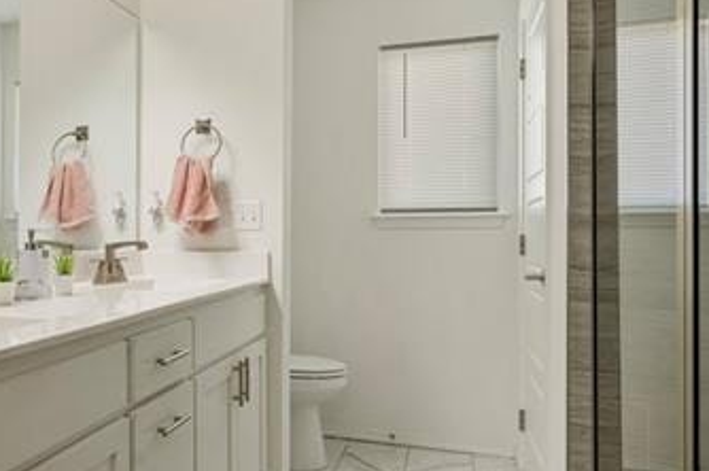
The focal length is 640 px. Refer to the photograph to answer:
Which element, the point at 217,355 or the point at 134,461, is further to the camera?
the point at 217,355

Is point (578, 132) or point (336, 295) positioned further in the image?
point (336, 295)

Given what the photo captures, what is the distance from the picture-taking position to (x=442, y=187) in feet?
10.6

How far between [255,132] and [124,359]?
1264 mm

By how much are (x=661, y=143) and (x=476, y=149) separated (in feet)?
5.53

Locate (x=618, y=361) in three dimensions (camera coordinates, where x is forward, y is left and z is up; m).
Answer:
(1.80, -0.65, -0.32)

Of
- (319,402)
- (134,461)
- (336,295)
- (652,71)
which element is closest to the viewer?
(134,461)

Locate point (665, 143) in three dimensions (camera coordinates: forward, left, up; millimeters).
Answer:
(1516, -634, 195)

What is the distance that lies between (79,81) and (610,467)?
195cm

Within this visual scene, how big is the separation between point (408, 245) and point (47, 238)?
1.79 meters

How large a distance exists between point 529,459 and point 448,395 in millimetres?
552

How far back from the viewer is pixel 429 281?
3201 mm

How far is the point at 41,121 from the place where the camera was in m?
1.86

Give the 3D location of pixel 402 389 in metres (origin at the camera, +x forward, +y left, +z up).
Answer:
(3.21, -0.20, -0.74)

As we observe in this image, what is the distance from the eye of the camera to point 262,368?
225 centimetres

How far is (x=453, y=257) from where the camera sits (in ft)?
10.4

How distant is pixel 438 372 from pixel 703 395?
5.98 ft

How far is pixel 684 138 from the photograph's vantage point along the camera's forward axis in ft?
4.65

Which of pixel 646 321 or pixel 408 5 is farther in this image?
pixel 408 5

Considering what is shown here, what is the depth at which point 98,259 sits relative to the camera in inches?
84.7

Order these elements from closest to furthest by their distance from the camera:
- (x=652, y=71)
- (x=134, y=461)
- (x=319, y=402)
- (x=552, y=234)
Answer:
(x=134, y=461)
(x=652, y=71)
(x=552, y=234)
(x=319, y=402)

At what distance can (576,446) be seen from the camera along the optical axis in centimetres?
186

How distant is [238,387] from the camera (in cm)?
196
